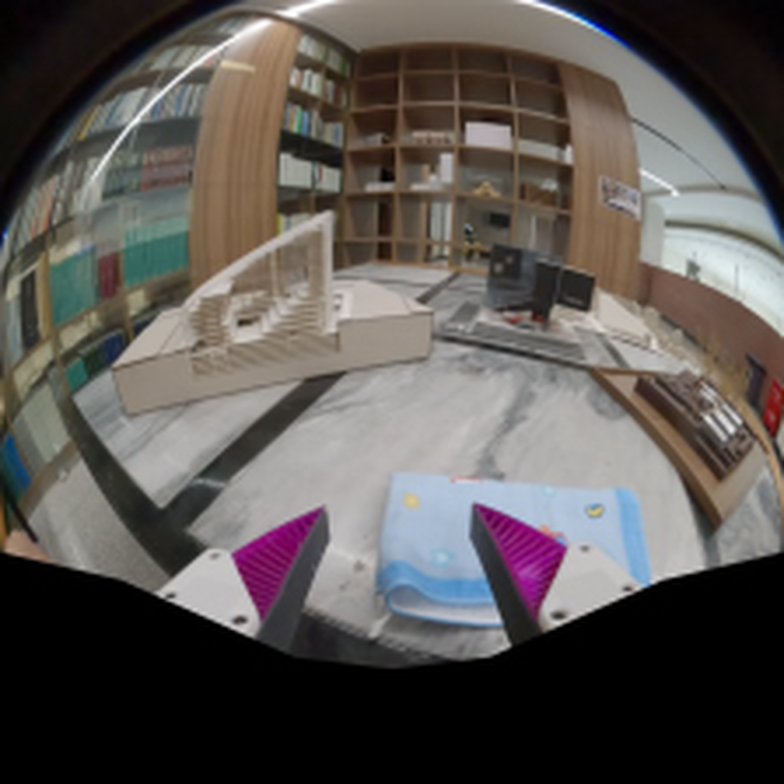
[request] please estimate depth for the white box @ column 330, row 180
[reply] 232.3 cm
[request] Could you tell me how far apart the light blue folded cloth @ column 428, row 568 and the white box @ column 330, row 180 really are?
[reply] 305.5 cm
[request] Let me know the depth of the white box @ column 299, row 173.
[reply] 192.0 cm
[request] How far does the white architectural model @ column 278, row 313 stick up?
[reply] 21.4 cm
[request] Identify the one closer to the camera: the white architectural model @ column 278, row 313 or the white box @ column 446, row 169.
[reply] The white architectural model
